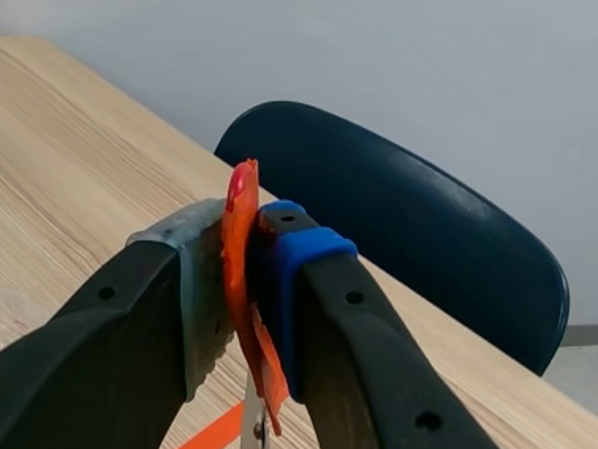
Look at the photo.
which nearer the spot at column 84, row 10 or the spot at column 497, row 76: spot at column 84, row 10
distance the spot at column 86, row 40 to the spot at column 575, row 391 (mm): 1426
Distance (the spot at column 497, row 76, the spot at column 495, row 79) (mm): 7
the spot at column 575, row 391 depth (from camera) (mm): 1598
farther one between the spot at column 495, row 79 and the spot at column 79, row 236: spot at column 495, row 79
the spot at column 456, row 369 camera range (mm): 547
the spot at column 84, row 10 → the spot at column 79, row 236 length (mm): 449
camera-to-spot at column 86, row 40 distance (mm): 904
